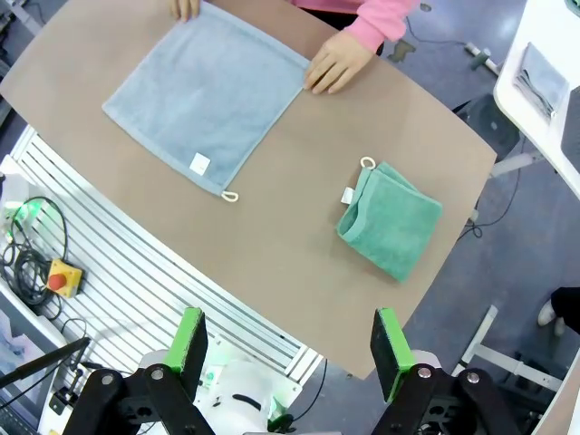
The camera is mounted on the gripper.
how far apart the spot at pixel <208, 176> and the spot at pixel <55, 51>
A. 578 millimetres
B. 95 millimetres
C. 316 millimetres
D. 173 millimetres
A
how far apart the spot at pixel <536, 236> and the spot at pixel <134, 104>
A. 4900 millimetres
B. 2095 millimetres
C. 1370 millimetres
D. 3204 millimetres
B
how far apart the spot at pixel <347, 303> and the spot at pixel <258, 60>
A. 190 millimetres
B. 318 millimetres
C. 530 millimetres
C
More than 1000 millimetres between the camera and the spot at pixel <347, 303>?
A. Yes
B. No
B
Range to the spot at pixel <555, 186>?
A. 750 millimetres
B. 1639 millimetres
B
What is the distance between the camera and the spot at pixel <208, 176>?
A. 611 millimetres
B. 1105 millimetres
A
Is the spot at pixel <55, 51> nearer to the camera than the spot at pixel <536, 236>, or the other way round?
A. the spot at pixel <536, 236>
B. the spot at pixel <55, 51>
B
